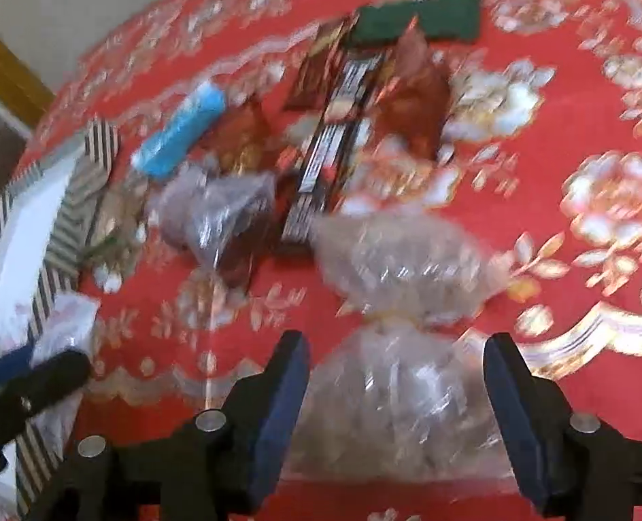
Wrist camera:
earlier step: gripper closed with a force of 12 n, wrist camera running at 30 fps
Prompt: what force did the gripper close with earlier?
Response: 12 n

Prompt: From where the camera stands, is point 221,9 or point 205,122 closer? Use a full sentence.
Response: Of point 205,122 and point 221,9, the one nearer the lens is point 205,122.

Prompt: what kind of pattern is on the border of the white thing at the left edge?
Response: it has dark and light diagonal stripes.

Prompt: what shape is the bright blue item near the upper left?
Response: roughly a short cylinder

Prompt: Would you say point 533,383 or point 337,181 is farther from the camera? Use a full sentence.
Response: Of point 533,383 and point 337,181, the more distant from the viewpoint is point 337,181.

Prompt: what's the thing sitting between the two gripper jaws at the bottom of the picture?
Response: it's a crinkled clear plastic bag or wrapping.

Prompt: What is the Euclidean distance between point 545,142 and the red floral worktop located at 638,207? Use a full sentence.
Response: The red floral worktop located at 638,207 lies at a distance from point 545,142 of about 5.4 cm.

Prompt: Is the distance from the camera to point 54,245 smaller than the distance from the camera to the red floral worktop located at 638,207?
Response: No

